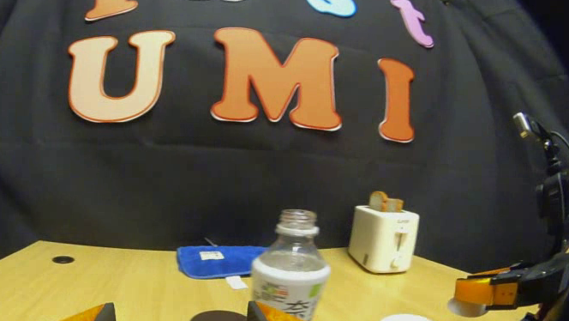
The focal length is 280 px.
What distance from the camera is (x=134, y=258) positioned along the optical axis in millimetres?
534

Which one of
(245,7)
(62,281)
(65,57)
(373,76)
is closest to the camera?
(62,281)

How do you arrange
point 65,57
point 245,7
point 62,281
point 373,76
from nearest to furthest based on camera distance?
point 62,281
point 65,57
point 245,7
point 373,76

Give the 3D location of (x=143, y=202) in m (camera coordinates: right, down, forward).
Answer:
(-0.349, 0.119, 0.610)

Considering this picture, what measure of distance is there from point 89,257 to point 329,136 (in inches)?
28.79

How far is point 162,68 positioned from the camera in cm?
63.1

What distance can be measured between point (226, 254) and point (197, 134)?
1.141 ft

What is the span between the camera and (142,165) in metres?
0.611

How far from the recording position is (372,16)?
0.924 metres

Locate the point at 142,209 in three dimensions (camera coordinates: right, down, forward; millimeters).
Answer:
(-352, 140, 609)

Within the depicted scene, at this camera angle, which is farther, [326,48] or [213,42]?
[326,48]

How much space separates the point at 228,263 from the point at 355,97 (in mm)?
651

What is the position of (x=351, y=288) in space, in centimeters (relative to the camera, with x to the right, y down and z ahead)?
(16.5, 28.9, 51.5)

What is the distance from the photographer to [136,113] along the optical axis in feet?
1.997

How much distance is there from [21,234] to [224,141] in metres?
0.646

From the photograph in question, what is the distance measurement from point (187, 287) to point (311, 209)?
43.4 cm

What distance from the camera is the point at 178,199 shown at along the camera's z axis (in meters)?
0.643

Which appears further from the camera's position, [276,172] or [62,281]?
[276,172]

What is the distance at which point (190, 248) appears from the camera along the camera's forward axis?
0.632 metres

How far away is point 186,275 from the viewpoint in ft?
1.634

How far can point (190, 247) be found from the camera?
2.074ft

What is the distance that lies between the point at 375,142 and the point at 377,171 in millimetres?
99

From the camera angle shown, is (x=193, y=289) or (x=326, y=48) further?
(x=326, y=48)
